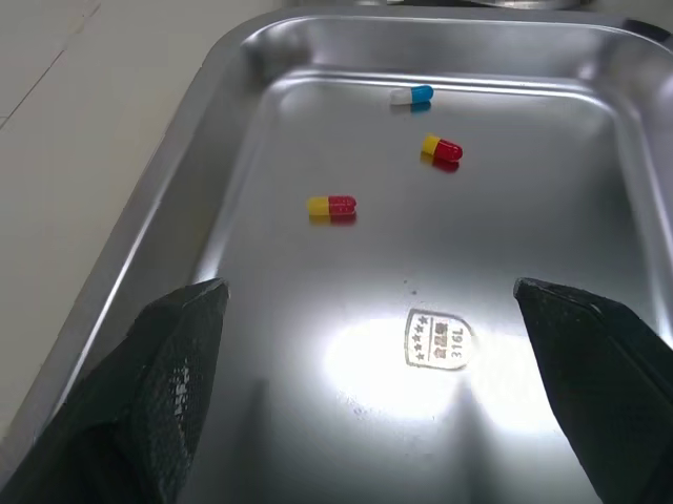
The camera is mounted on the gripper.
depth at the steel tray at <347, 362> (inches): 5.3
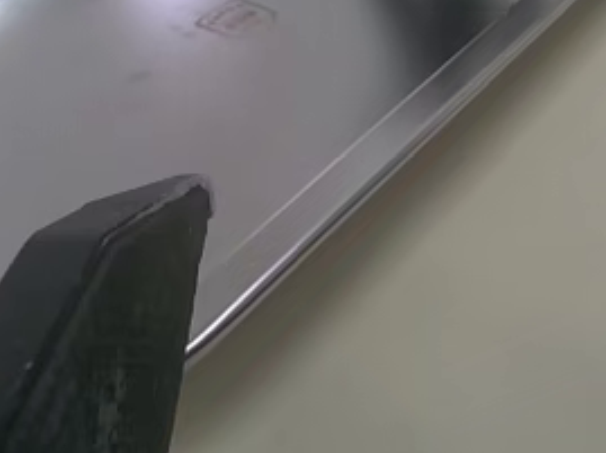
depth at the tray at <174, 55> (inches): 10.4
